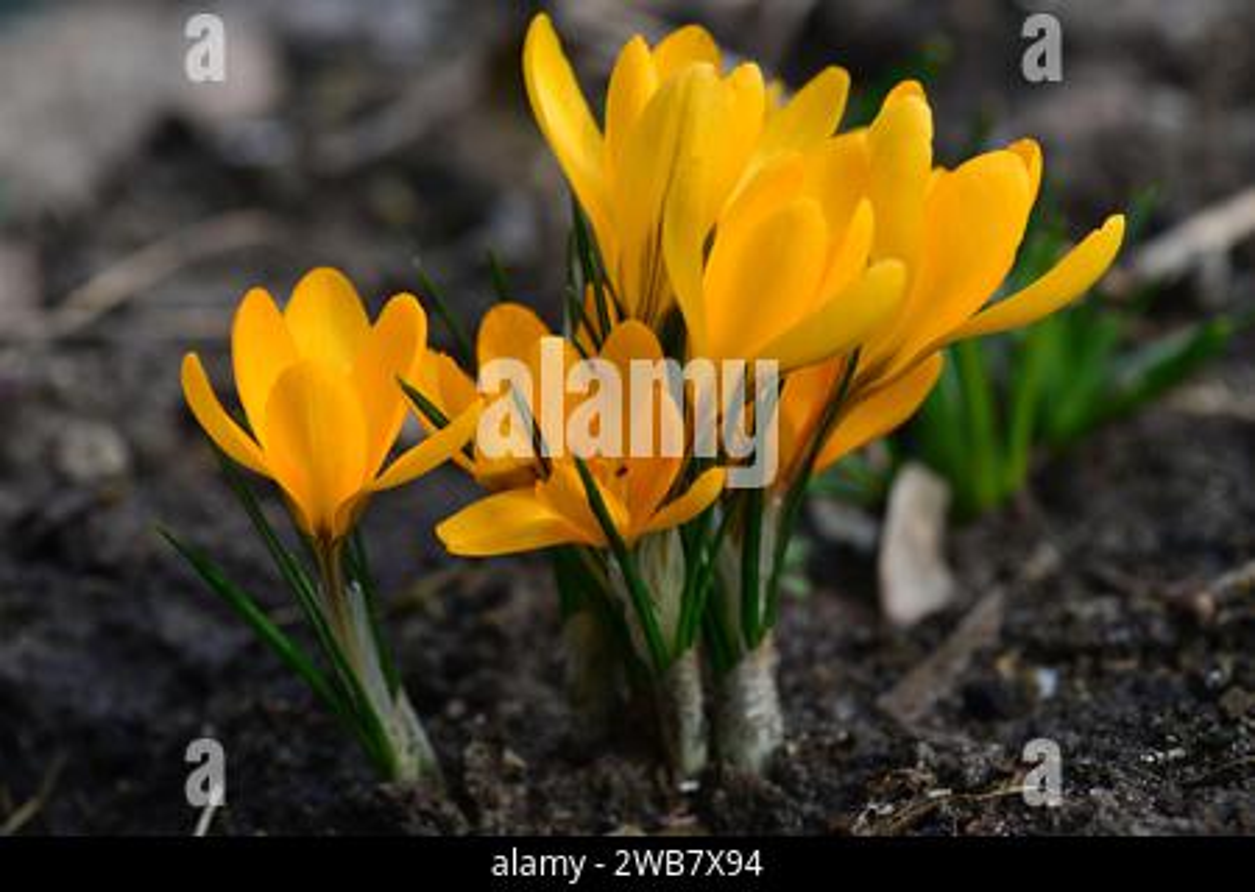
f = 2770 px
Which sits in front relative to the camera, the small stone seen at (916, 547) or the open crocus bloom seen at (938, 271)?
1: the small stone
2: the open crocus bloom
2
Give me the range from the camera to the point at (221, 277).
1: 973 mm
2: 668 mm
2
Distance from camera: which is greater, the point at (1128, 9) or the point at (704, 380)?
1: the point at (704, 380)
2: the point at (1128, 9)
2
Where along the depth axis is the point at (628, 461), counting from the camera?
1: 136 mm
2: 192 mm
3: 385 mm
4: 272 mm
3
